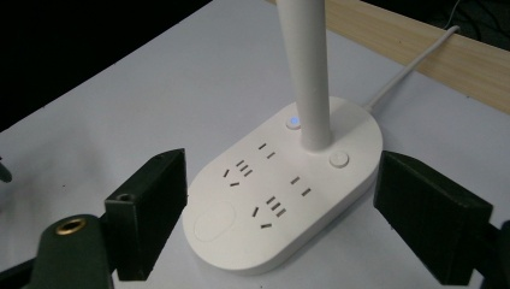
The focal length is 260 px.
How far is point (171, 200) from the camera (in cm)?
8.3
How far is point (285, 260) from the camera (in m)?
0.201
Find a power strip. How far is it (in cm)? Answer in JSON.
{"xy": [273, 189], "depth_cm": 20.2}
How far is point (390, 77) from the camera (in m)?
0.270
